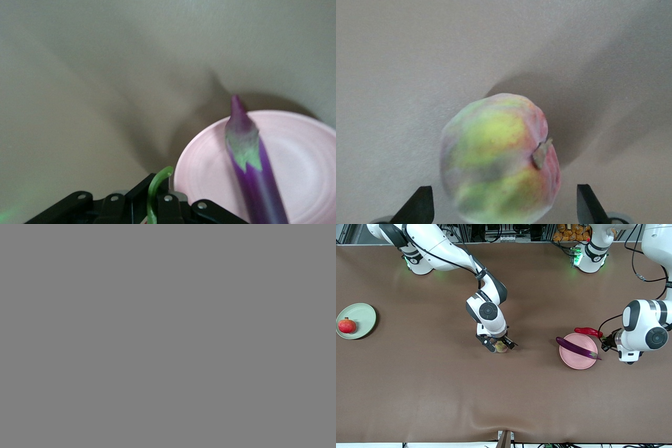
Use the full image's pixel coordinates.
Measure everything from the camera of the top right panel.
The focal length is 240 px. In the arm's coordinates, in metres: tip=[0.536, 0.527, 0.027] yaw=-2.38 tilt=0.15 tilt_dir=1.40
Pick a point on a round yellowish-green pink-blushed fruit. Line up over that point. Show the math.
Round yellowish-green pink-blushed fruit: pixel (500, 161)
Going straight down, the gripper lands at: (510, 173)
Error right in the picture: about 0.007 m (as if seen from straight overhead; perspective puts the point's pixel left of the landing spot)
Error up in the picture: about 0.043 m
Picture right, in the arm's axes = (cos(yaw), sin(yaw)) = (cos(-2.38), sin(-2.38)) = (-0.724, -0.690)
Picture up, in the arm's axes = (-sin(yaw), cos(yaw)) = (0.690, -0.724)
Move = error right * picture right + error up * picture up = 0.007 * (-0.724, -0.690) + 0.043 * (0.690, -0.724) = (0.025, -0.036) m
Goal = tip + move = (0.536, 0.527) + (0.025, -0.036) = (0.561, 0.491) m
Length of the move = sqrt(0.025^2 + (-0.036)^2) = 0.044 m
Lined up already (within 0.02 m)? 0.044 >= 0.02, so no
